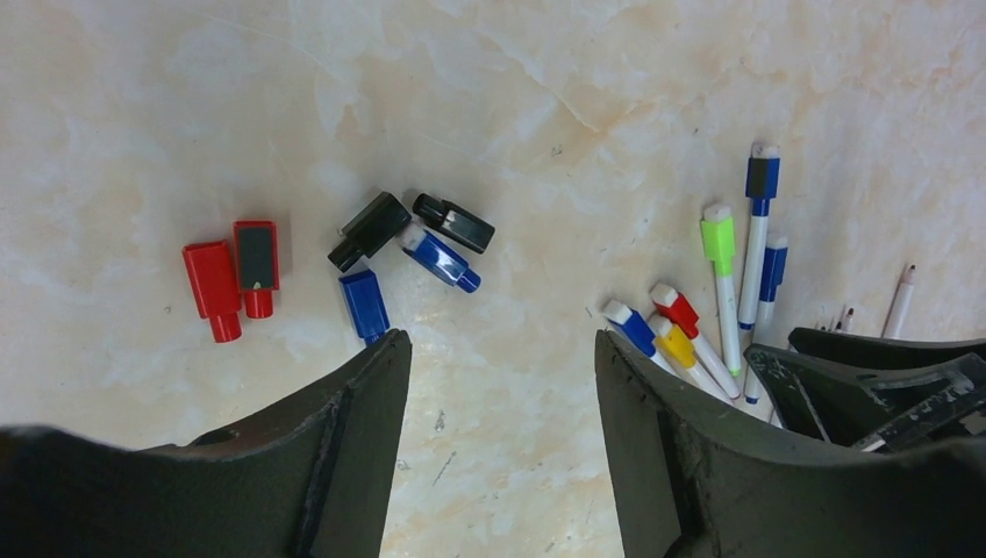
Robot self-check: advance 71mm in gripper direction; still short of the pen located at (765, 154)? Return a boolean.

True

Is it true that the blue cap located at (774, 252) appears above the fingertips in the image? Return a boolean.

True.

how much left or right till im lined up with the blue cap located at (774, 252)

Right 16.3cm.

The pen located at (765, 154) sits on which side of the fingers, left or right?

Right.

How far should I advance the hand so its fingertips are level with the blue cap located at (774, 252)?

12.4cm.

